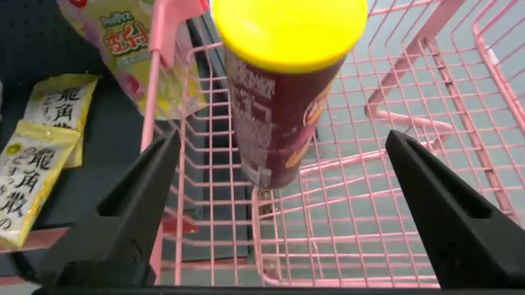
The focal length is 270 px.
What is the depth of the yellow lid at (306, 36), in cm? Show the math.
Actual span: about 5.7 cm
Opposite edges: (221, 36), (359, 36)
Apparent span = 359 - 221 = 138 px
Distance from the camera = focal length * actual span / apparent span = 270 * 5.7 / 138 = 11.2 cm
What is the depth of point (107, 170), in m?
0.44
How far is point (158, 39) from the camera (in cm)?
23.9
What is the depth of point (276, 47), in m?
0.11
